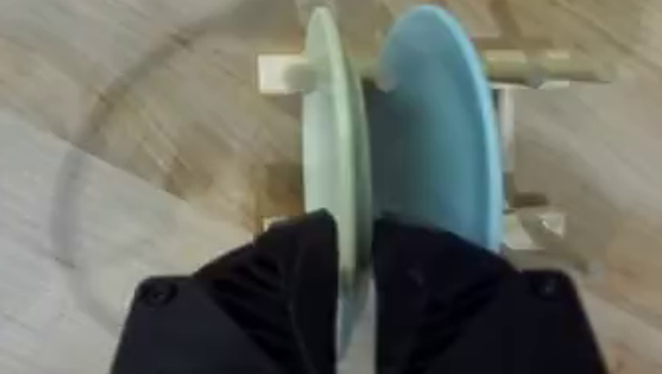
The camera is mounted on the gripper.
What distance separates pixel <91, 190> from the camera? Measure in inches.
The depth is 11.6 inches.
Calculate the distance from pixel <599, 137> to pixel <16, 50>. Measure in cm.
Best guess: 24.3 centimeters.
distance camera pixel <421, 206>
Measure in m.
Its depth is about 0.228 meters.
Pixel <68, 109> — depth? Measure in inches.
I'd say 11.3 inches.
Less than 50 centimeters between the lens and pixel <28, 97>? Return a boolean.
True
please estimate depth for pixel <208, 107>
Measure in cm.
Looks like 29.2 centimeters.
